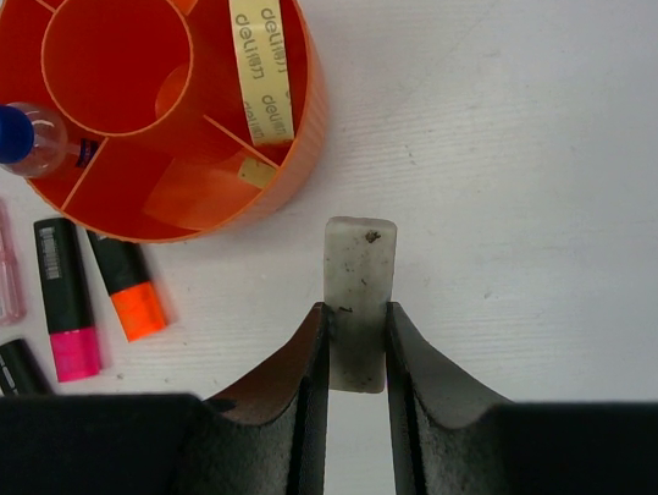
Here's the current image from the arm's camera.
**Question:** Answer this for the image: the surface at x=194, y=205 closer to the camera than the cream tape roll seen at x=259, y=55?
**Answer:** no

**Question:** I want to know how far the organiser seen at x=308, y=105 is from the blue-capped marker seen at x=0, y=133. A rough figure will do.
**Answer:** 116 millimetres

**Question:** Camera distance of the surface at x=531, y=469? A rough figure will do.
**Answer:** 32 millimetres

**Question:** Taking depth into account, what's the distance between the cream tape roll seen at x=259, y=55 and the surface at x=182, y=50? A rough figure will do.
**Answer:** 99 millimetres

**Question:** Which is farther from the spot the photo was taken from, the blue-capped marker seen at x=0, y=133 or the surface at x=265, y=231?
**Answer:** the surface at x=265, y=231

**Question:** Along the viewing direction, how far away is the organiser seen at x=308, y=105? A rough figure will do.
**Answer:** 208 millimetres

**Question:** Find the depth of the surface at x=54, y=374. A rough figure will do.
**Answer:** 335 millimetres

